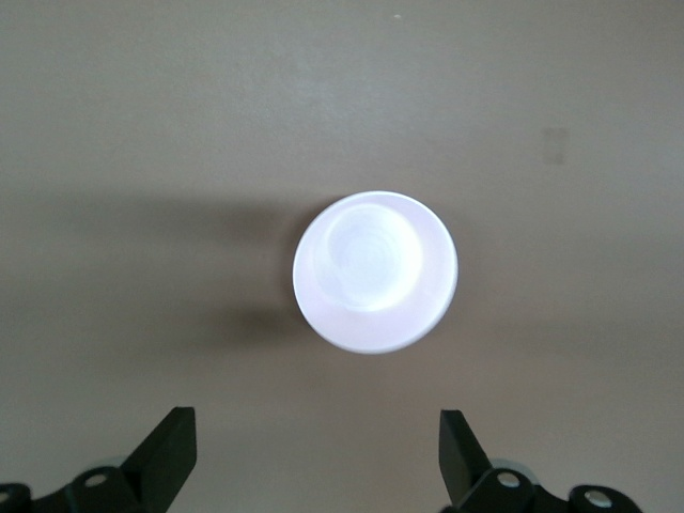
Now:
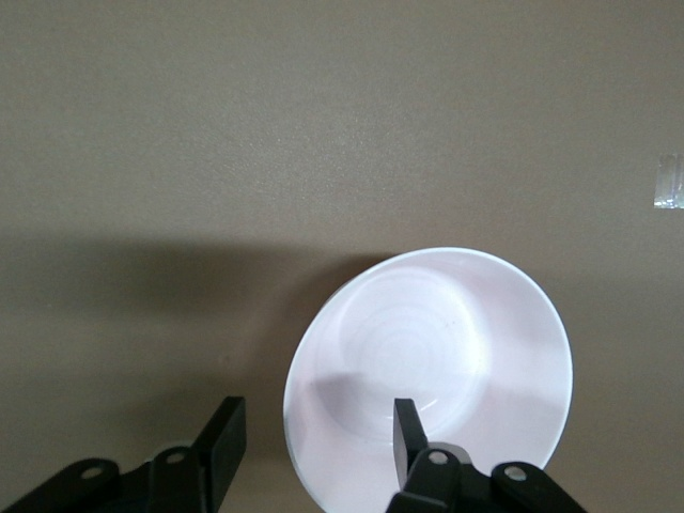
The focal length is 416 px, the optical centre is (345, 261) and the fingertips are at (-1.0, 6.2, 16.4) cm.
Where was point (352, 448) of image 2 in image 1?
[336, 308]
